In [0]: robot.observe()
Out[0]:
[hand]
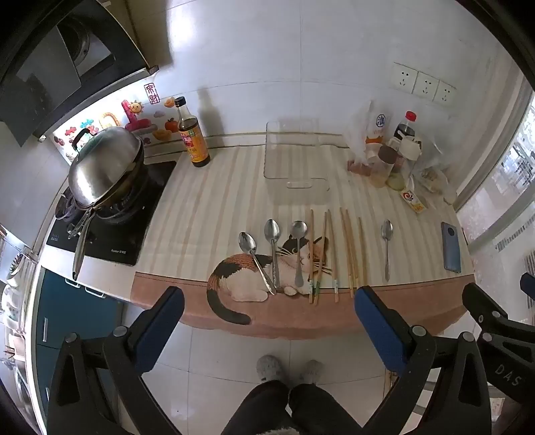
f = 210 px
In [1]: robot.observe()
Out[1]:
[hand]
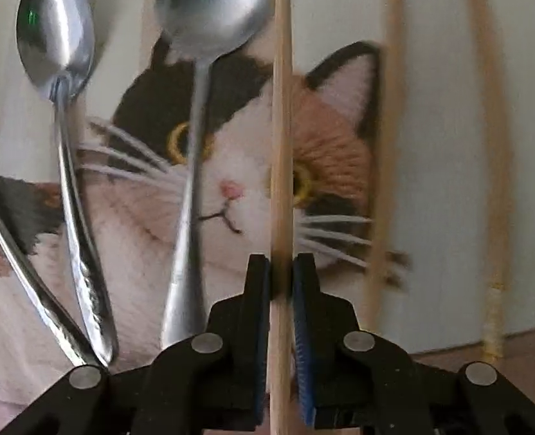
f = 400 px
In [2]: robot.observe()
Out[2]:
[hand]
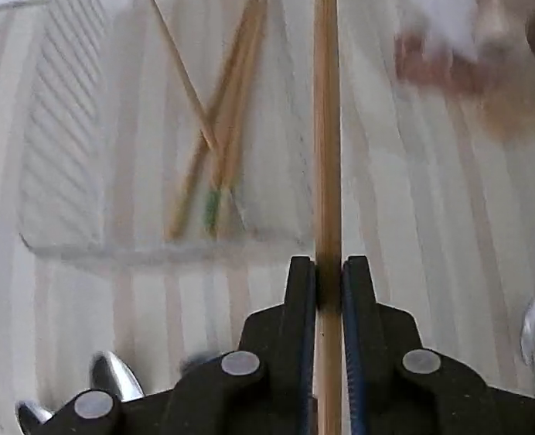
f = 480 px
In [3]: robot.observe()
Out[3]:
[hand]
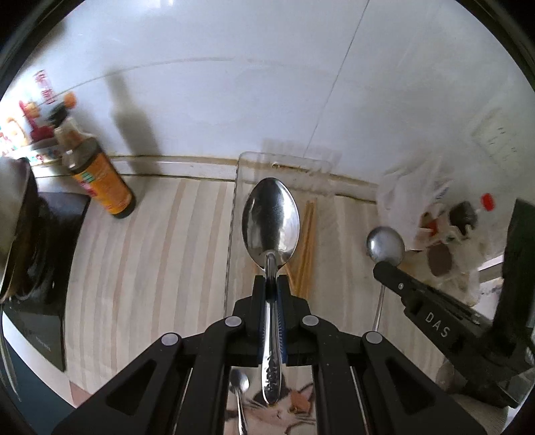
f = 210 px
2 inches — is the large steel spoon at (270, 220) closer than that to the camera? no
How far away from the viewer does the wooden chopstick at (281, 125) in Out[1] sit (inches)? 4.9 inches
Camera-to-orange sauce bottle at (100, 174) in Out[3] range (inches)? 8.2 inches
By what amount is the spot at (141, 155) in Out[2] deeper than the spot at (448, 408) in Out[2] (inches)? 11.0 inches
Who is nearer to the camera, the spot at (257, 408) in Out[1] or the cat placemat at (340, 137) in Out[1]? the spot at (257, 408) in Out[1]
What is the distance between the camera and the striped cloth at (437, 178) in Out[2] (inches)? 13.4 inches
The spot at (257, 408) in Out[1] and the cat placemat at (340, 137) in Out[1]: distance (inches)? 4.0 inches
